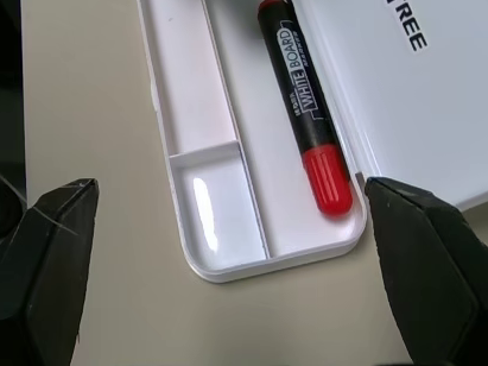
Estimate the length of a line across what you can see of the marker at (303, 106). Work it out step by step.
Physical span ≈ 1.9 cm
Edges: (287, 112), (324, 100)
Span in pixels = √((324 - 287)² + (112 - 100)²) = 39 px
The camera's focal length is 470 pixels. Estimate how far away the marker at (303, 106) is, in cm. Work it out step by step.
Distance = focal length · physical span / span in pixels = 470 · 1.9 / 39 = 22.9 cm
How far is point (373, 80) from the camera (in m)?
0.220
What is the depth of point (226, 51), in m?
0.266
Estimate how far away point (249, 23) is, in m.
0.269
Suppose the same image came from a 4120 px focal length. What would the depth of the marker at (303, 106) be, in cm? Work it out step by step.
Distance = focal length · physical span / span in pixels = 4120 · 1.9 / 39 = 200.7 cm
